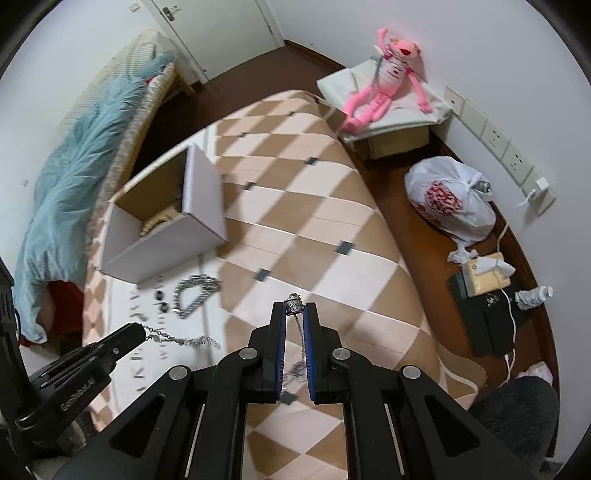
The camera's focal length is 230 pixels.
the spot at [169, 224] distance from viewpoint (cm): 19.7
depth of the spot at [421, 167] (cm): 59.2
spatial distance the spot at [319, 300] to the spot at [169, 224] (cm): 15.9
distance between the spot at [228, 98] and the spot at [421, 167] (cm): 147.0
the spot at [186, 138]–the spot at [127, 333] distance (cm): 155.1
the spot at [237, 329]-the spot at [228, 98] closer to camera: spot at [237, 329]
